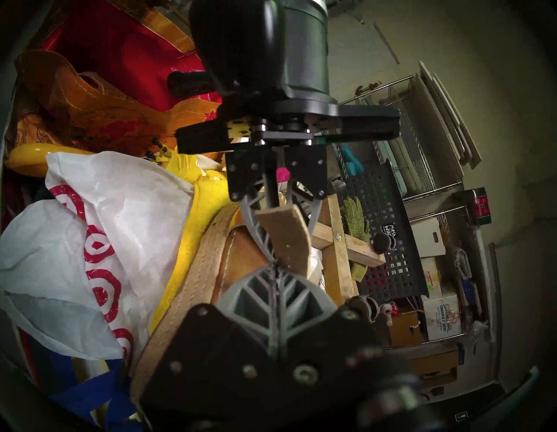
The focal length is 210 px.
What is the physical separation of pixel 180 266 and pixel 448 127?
2339 mm

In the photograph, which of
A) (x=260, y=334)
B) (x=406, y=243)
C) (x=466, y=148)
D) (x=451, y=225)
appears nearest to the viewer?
(x=260, y=334)

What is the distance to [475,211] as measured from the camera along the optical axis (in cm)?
150.3

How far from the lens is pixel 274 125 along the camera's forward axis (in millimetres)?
120

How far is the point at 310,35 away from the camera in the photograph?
10.8cm

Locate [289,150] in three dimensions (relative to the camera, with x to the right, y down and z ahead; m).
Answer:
(0.008, -0.036, 0.125)

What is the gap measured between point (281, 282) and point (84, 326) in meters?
0.147

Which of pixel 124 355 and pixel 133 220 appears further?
pixel 133 220

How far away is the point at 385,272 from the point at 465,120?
2.435 metres

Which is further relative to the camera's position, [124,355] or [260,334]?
[124,355]

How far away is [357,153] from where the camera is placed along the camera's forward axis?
230.5 cm

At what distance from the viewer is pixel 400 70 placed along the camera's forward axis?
7.625ft

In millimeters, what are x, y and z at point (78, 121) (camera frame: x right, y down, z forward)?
(-163, -74, 143)

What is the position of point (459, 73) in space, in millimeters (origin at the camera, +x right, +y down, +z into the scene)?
(2202, -1644, 1968)

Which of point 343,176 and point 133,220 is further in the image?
point 343,176

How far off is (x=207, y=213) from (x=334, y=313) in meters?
0.175

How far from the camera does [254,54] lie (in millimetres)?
70

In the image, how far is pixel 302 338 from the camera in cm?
6.6

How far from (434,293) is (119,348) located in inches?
90.80

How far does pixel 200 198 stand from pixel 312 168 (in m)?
0.138

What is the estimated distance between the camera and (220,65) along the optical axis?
2.89 inches

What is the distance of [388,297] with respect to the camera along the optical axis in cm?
69.1

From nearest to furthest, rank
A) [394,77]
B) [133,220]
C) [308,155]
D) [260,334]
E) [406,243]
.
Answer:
1. [260,334]
2. [308,155]
3. [133,220]
4. [406,243]
5. [394,77]
